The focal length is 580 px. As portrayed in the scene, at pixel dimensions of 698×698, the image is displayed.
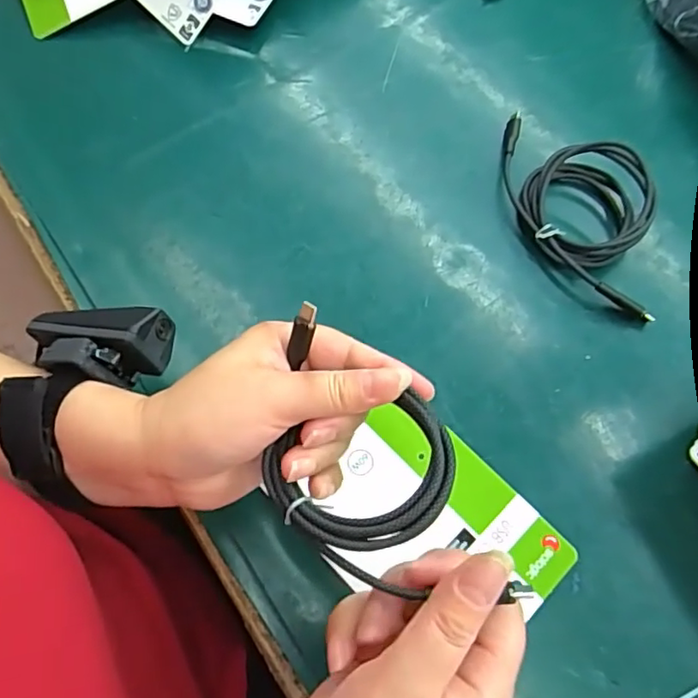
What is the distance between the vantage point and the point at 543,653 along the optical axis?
29.6cm

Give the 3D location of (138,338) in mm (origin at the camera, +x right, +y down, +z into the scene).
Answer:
(-101, -5, 282)

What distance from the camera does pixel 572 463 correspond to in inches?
13.05

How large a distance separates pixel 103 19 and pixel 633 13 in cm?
42.0

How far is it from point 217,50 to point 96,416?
327mm

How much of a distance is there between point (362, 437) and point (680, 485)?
0.587ft

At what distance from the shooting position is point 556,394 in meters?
0.347

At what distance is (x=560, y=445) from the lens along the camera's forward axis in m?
0.335

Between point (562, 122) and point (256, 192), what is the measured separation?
0.230 m

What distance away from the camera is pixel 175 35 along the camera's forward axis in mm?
450

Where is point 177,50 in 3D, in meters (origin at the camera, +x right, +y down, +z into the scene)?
(-0.133, -0.231, 0.452)

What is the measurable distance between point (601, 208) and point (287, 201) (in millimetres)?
213

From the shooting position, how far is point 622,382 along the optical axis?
350mm

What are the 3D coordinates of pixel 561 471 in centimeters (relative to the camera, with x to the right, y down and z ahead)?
(12.0, 6.9, 32.9)

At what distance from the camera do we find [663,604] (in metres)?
0.302

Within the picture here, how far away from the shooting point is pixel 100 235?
15.03 inches

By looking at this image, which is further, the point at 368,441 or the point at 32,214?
the point at 32,214

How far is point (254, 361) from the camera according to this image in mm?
256

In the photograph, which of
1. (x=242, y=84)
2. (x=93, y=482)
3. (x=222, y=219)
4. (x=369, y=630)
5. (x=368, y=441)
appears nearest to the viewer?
(x=369, y=630)

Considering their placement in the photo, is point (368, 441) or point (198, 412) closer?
point (198, 412)

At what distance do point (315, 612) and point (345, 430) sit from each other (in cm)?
10.8

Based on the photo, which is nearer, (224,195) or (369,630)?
(369,630)

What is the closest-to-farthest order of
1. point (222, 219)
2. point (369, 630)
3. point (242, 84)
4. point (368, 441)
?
point (369, 630) < point (368, 441) < point (222, 219) < point (242, 84)
